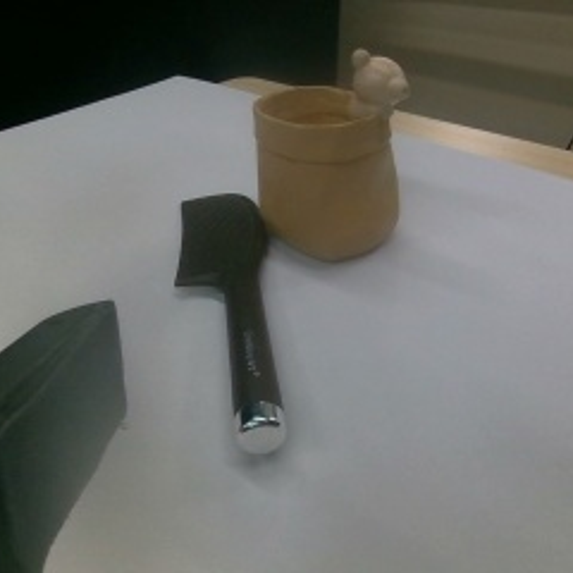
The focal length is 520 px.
point-to-point distance the tan cup located at x=328, y=168–the black comb located at x=239, y=323: 9.2 cm.
the tan cup located at x=328, y=168 measured width: 7.6 cm.
the black comb located at x=239, y=323 depth: 23.5 cm.
